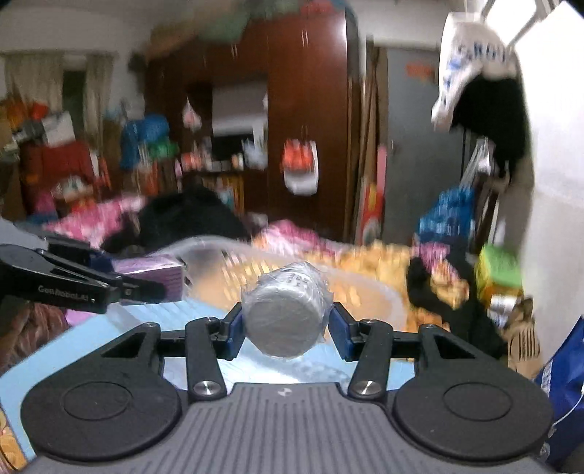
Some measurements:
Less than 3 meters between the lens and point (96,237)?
Yes
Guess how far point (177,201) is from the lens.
It's roughly 142.4 centimeters from the lens.
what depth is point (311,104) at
It's about 215.8 centimeters away.
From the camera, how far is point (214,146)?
Close to 292.1 centimeters.
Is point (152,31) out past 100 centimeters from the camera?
Yes
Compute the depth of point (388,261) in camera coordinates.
I'd estimate 107.1 centimeters.
